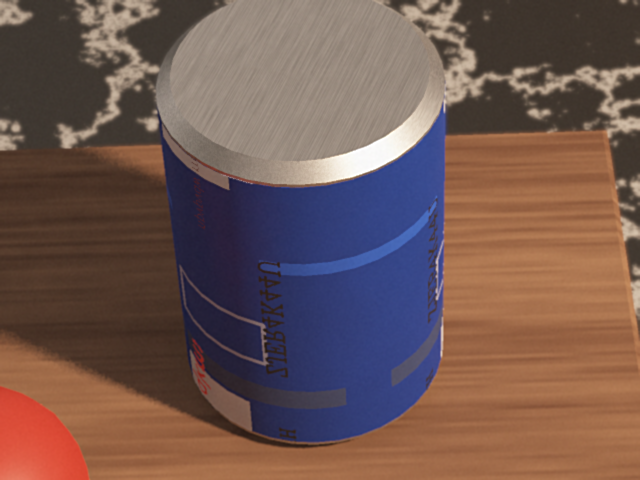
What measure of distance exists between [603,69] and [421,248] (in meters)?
1.097

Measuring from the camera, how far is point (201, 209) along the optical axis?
1.717ft

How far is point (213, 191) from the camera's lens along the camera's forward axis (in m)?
0.514

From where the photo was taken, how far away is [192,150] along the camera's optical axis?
1.677ft

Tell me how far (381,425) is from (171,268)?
9.2 centimetres

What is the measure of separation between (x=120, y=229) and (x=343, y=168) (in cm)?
15.5

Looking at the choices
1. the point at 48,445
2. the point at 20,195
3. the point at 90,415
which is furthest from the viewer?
the point at 20,195

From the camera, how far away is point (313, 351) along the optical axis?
54.7 centimetres

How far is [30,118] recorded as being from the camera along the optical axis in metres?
1.597

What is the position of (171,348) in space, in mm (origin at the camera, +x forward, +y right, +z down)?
(608, -44, 32)

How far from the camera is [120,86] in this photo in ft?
5.310

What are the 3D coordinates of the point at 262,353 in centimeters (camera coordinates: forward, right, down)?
(55.1, -1.5, 3.0)

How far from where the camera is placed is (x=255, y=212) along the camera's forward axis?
0.512 metres

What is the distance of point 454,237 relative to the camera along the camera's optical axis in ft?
2.083

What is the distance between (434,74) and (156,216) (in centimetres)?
14.9

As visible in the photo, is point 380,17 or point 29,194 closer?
point 380,17

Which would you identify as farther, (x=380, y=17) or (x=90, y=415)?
(x=90, y=415)

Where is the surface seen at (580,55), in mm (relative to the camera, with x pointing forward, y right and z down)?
(1625, 204, -145)

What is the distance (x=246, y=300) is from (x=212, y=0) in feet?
3.839

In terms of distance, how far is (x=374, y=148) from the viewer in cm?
50.6

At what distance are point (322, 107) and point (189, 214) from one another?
0.150 ft

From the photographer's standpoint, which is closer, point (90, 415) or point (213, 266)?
point (213, 266)

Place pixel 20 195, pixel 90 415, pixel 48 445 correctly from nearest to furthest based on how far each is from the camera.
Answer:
1. pixel 48 445
2. pixel 90 415
3. pixel 20 195
